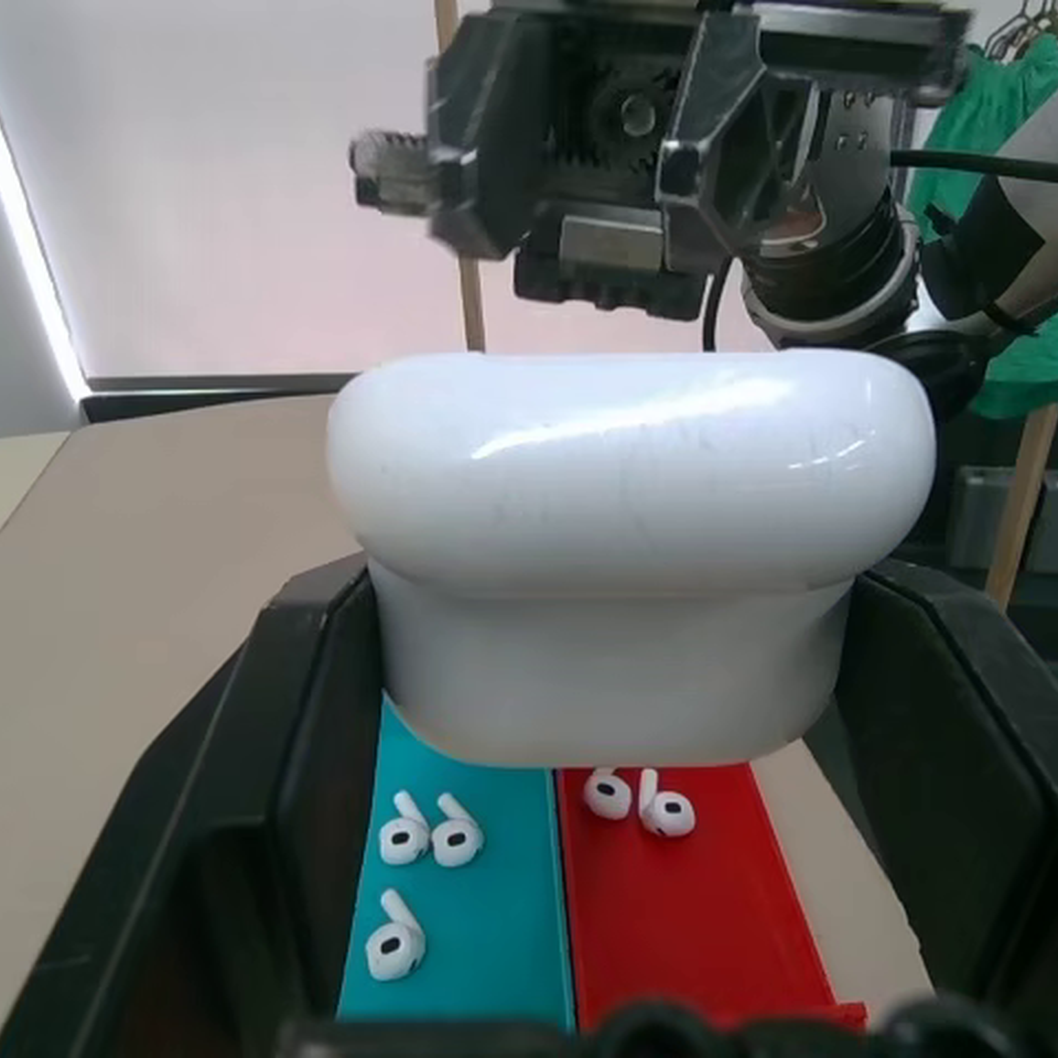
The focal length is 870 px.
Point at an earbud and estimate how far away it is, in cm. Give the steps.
Pixel: (397, 946)
Edge pixels: (395, 891), (395, 979)
Span in pixels = 979 - 891 = 88 px
Physical span: about 2.8 cm
Distance = focal length * physical span / span in pixels = 870 * 2.8 / 88 = 27.7 cm
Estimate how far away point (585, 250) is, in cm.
15.6
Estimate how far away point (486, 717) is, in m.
0.094
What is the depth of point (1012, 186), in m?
0.309
